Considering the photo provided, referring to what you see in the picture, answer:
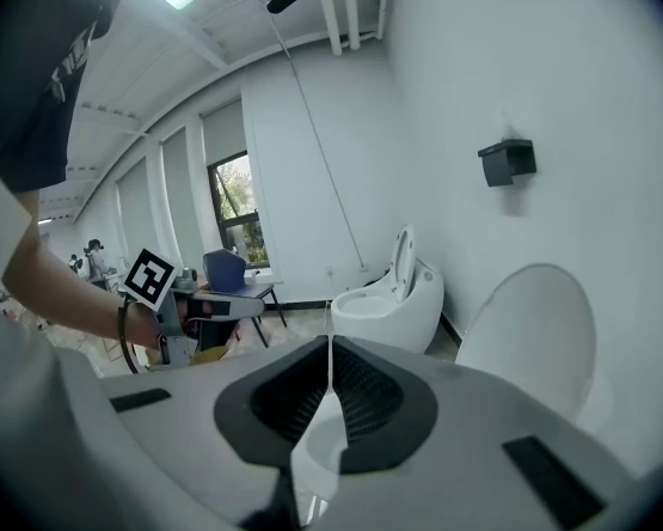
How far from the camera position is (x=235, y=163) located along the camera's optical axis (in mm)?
2002

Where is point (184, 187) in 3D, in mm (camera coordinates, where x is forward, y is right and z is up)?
(2036, -2088, 1074)

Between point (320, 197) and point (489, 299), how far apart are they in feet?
5.102

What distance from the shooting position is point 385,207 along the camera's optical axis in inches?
61.55

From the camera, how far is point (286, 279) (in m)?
1.969

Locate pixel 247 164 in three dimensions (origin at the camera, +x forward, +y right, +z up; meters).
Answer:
(1.977, -1.057, 1.254)

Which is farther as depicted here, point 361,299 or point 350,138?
point 350,138

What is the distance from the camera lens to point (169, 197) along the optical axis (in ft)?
7.019

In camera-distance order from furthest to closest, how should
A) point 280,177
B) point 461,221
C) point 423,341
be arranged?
point 280,177 → point 423,341 → point 461,221

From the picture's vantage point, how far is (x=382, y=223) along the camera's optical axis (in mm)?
1608

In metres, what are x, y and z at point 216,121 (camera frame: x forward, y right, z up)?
(1.765, -1.535, 1.880)

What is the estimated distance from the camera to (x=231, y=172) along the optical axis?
2060 mm

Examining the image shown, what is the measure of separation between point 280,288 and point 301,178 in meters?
1.199

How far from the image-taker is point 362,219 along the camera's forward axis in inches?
64.40

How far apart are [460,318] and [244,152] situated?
8.841 ft

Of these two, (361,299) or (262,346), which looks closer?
(361,299)

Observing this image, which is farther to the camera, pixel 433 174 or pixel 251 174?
pixel 251 174

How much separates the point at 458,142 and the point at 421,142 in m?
0.536

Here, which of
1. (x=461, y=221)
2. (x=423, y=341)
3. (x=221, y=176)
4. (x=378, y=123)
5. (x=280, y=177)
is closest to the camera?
(x=461, y=221)

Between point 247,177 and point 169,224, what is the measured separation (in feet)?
5.000

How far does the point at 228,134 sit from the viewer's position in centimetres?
180.1

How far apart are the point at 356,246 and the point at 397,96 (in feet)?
4.914

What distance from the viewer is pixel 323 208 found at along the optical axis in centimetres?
167.7
